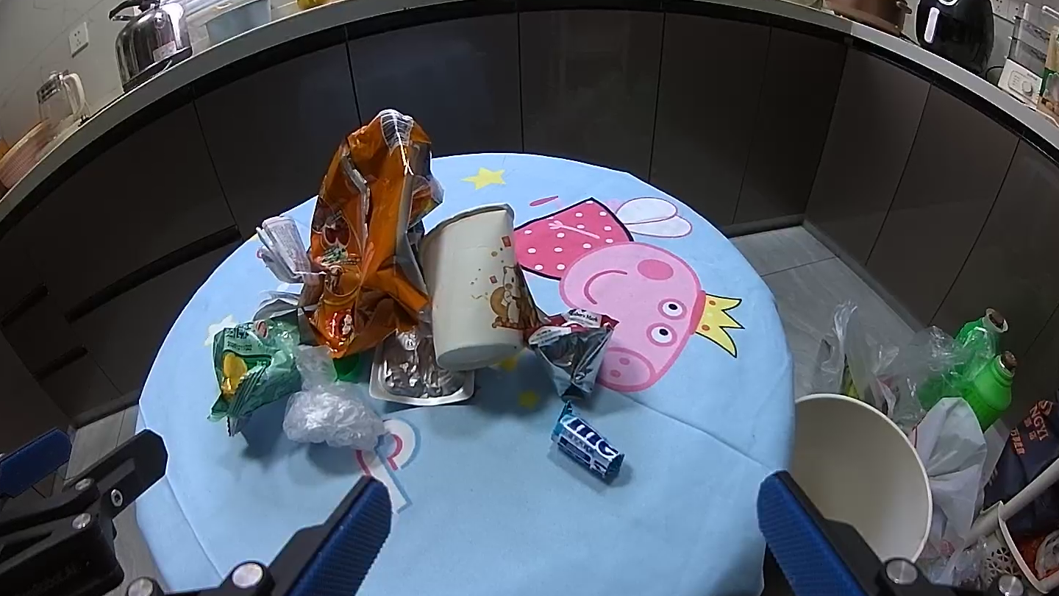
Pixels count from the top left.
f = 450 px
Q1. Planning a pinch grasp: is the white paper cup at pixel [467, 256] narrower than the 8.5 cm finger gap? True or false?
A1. True.

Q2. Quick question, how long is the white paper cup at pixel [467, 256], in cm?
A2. 8.9 cm.

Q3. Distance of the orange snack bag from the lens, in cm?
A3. 26.4 cm.

